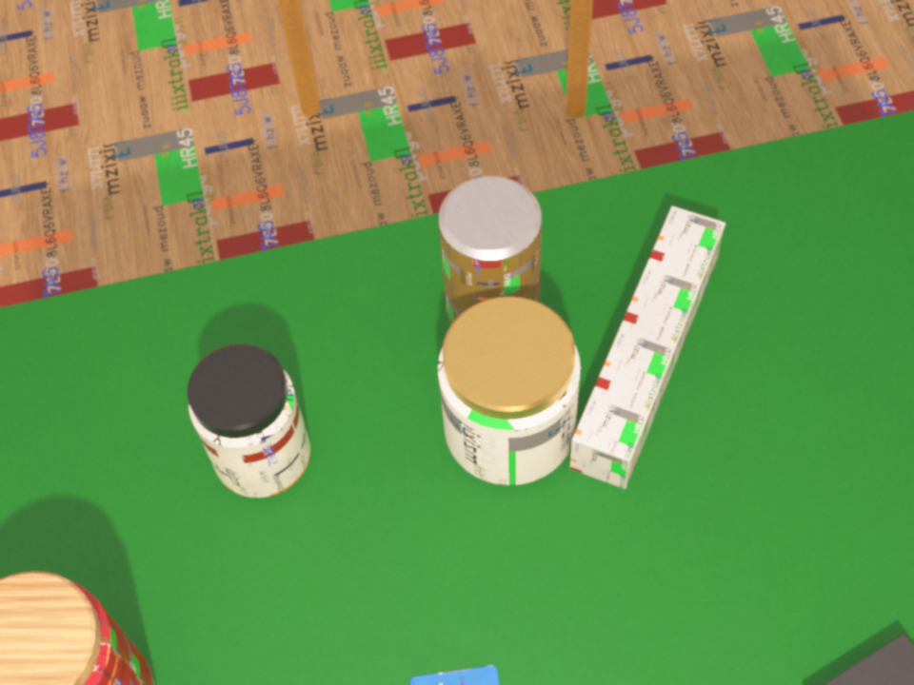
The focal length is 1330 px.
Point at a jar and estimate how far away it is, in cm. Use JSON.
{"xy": [509, 389], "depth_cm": 80.1}
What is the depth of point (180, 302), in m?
0.970
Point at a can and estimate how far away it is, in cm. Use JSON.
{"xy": [489, 243], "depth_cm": 83.7}
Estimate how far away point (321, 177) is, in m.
1.848
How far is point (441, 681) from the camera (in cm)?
82.1
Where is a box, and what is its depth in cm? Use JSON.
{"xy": [646, 348], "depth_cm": 88.2}
